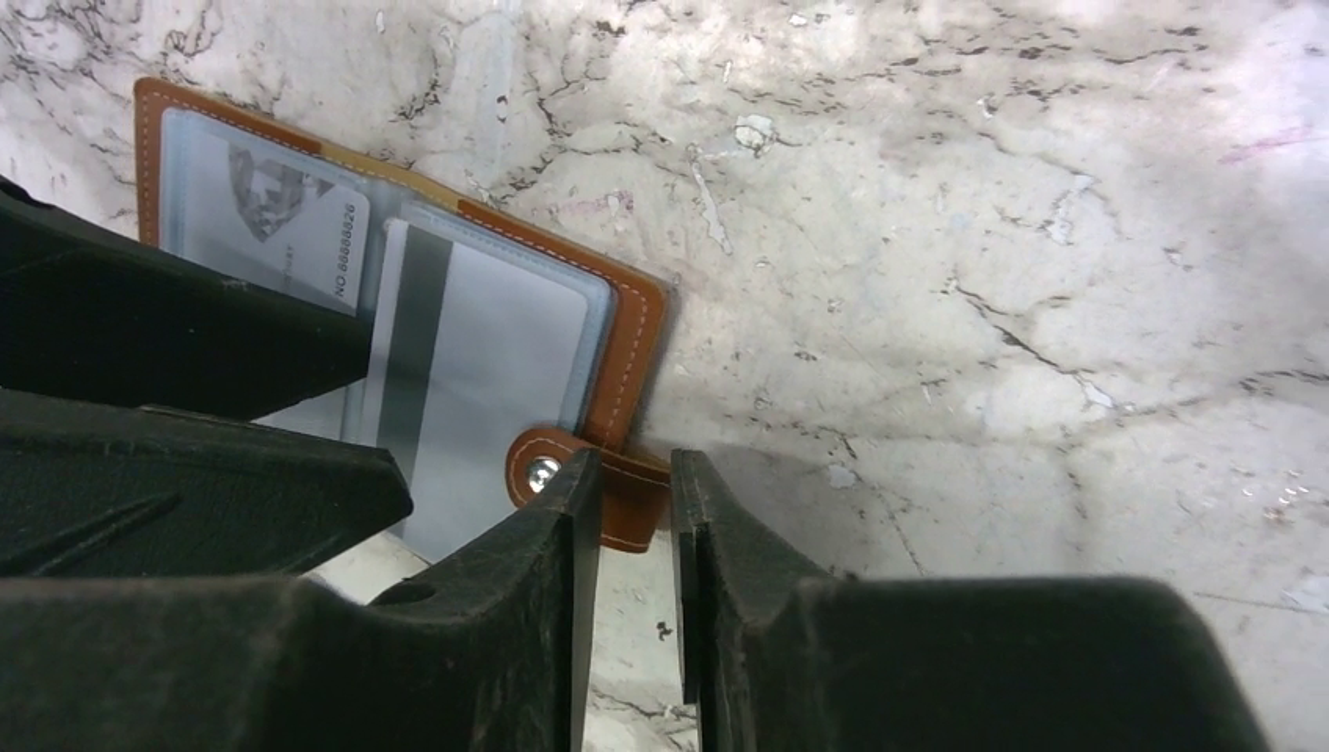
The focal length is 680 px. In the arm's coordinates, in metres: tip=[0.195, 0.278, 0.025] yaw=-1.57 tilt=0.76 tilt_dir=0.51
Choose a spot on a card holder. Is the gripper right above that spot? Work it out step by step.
Card holder: at (519, 321)
Going straight down, the gripper lands at: (651, 454)
Error right in the image ≈ -0.032 m
Error up in the image ≈ 0.029 m
Image right, in the arm's axes = (cos(yaw), sin(yaw)) = (cos(-1.57), sin(-1.57)) = (0.001, -1.000)
Image up, in the arm's axes = (-sin(yaw), cos(yaw)) = (1.000, 0.001)
Move = error right * image right + error up * image up = -0.032 * (0.001, -1.000) + 0.029 * (1.000, 0.001) = (0.029, 0.032) m
New position = tip + move = (0.195, 0.278) + (0.029, 0.032) = (0.224, 0.310) m
Distance to move = sqrt(0.029^2 + 0.032^2) = 0.043 m
Lined up (within 0.02 m)? 0.043 >= 0.02, so no
